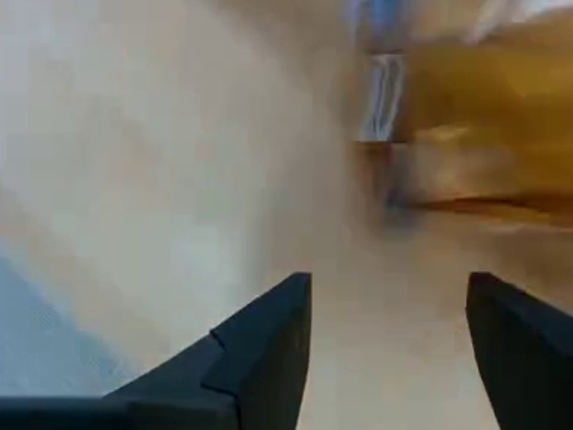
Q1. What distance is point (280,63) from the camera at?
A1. 16.1 cm

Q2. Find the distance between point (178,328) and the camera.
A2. 17.3 cm

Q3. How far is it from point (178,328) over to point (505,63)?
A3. 13.8 cm

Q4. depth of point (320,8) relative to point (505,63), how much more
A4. 2.2 cm

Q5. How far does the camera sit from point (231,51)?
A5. 16.5 cm

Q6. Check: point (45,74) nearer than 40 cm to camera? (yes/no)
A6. yes

